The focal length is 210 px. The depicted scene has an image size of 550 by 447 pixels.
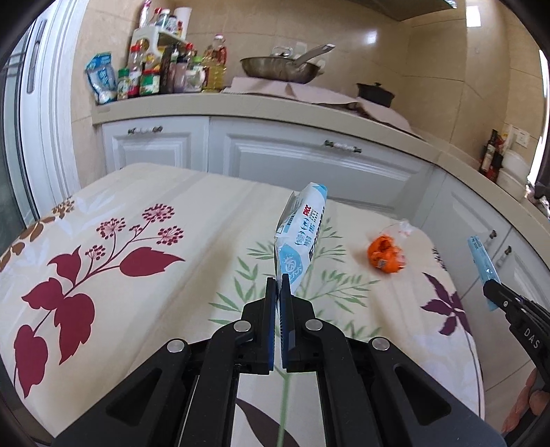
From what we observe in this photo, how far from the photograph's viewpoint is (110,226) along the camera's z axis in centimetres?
25.6

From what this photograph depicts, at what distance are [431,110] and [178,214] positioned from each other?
1.117m

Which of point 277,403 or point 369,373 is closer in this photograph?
point 369,373

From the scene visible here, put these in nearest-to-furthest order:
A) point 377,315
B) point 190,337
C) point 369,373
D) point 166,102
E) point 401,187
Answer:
point 369,373 → point 190,337 → point 377,315 → point 166,102 → point 401,187

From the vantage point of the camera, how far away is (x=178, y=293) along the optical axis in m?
0.195

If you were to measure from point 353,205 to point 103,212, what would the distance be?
715 millimetres

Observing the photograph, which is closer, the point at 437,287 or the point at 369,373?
the point at 369,373

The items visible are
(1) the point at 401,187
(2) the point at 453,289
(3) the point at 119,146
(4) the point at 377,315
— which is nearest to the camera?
(4) the point at 377,315

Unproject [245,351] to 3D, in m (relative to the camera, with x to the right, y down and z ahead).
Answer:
(-0.011, 0.046, 0.067)

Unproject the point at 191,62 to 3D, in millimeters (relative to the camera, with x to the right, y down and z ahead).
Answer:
(-307, -594, 576)

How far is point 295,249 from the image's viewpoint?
0.132 meters

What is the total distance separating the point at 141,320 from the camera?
0.158 meters

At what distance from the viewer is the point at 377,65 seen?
84.2 centimetres

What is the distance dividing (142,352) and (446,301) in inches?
15.06

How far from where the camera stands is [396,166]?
2.054ft

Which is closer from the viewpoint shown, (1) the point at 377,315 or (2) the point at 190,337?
(2) the point at 190,337

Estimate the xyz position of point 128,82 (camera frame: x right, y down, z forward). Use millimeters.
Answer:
(-455, -443, 437)

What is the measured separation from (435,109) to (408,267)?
908 millimetres

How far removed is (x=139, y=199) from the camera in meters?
0.332

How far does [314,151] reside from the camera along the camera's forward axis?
0.597 meters

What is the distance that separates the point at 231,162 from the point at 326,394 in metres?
0.624

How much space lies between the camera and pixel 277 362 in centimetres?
15.3

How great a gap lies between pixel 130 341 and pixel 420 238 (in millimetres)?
492
